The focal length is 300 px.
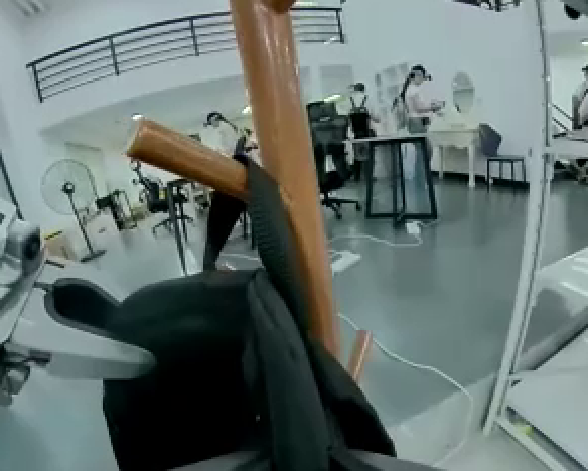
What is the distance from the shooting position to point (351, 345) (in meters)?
1.178

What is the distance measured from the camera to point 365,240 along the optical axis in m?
2.373

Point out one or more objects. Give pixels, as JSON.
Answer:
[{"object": "bag", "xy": [258, 369]}]

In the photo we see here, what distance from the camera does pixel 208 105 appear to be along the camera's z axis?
17.985 ft

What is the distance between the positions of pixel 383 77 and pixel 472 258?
4254 millimetres

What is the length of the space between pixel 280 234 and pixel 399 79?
5425mm

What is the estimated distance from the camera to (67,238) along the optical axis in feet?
13.057

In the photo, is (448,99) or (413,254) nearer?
(413,254)

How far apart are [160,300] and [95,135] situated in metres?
6.347

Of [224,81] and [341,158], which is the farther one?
[224,81]

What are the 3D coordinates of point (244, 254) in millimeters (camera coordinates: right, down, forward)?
(-437, 163, 2682)

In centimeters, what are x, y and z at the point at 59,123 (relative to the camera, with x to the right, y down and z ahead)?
(-422.7, -220.4, 482.4)

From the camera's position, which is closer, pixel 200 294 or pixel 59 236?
pixel 200 294

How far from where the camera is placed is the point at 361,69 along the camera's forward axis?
5350mm

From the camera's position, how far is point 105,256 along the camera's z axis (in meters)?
3.876

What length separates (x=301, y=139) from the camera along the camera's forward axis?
0.589 feet

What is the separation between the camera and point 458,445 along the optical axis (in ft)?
2.806

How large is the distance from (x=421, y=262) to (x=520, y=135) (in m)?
2.795
